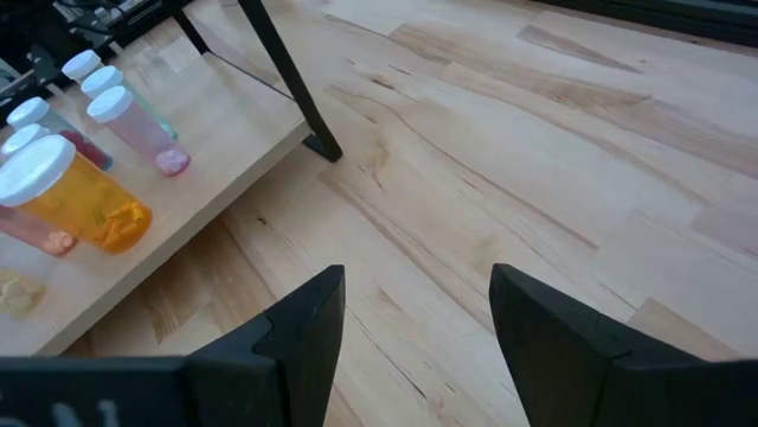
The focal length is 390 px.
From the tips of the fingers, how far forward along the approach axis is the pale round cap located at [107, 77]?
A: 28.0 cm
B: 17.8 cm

B

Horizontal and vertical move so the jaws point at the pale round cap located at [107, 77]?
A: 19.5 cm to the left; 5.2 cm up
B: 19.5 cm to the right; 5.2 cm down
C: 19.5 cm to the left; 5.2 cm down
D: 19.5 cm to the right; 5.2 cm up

A

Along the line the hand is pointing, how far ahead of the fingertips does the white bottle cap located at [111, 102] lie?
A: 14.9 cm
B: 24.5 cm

A

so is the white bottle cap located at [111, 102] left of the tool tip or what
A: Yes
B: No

A

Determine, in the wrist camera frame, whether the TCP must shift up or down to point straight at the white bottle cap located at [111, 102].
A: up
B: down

A

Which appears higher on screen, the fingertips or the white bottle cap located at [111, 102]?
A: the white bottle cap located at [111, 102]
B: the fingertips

A

